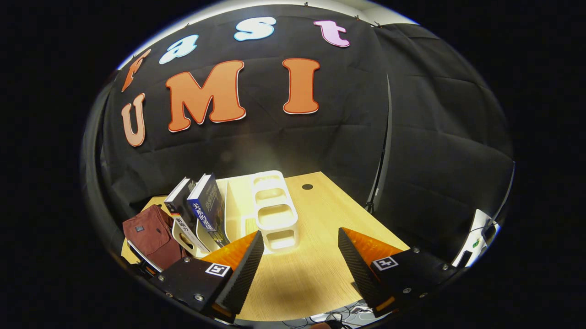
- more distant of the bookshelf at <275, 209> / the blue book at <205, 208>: the bookshelf
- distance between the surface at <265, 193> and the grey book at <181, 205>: 24.9 cm
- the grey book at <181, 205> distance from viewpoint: 28.4 cm
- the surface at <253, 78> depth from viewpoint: 48.9 cm
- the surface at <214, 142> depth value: 58.1 cm
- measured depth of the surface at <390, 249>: 7.8 cm
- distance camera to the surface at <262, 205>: 36.9 cm
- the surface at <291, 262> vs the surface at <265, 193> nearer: the surface at <291, 262>
